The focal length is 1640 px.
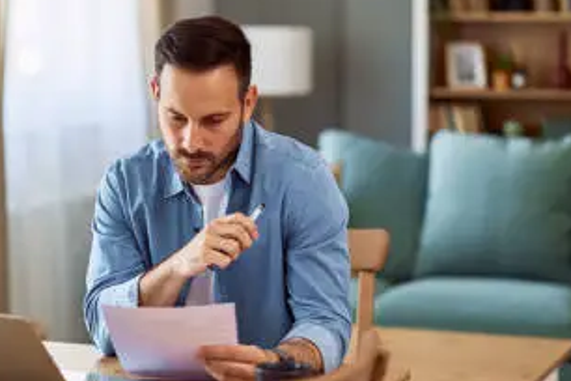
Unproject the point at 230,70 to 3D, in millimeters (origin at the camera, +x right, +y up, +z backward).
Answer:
(-92, 201, -2728)

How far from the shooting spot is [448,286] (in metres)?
5.42

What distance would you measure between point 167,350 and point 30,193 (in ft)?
11.6

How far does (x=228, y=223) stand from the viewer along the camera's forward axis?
2546 mm

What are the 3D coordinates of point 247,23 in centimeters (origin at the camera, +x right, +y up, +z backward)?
(-19, 83, -813)

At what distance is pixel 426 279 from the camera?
5.64m

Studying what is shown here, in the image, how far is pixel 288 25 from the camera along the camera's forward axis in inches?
315

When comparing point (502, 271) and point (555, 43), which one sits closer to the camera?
point (502, 271)

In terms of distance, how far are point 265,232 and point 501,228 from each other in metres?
2.94

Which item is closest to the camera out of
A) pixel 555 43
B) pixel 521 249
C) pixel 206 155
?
pixel 206 155

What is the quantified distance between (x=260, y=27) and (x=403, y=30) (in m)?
0.71

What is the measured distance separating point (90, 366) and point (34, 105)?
3.36 m

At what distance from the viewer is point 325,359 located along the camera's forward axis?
2.60 metres

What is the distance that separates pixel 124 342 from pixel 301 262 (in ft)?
1.24

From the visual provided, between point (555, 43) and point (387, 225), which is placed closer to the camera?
point (387, 225)

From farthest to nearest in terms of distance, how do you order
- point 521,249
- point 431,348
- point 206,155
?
point 521,249 > point 431,348 > point 206,155

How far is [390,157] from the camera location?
5.86m

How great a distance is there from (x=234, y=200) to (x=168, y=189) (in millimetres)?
126

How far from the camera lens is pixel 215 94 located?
2711 mm

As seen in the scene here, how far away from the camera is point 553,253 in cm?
556

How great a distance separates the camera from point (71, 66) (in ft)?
20.6

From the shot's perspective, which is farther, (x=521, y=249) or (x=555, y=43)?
(x=555, y=43)

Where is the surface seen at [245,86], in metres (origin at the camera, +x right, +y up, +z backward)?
(-0.07, 0.18, -2.78)
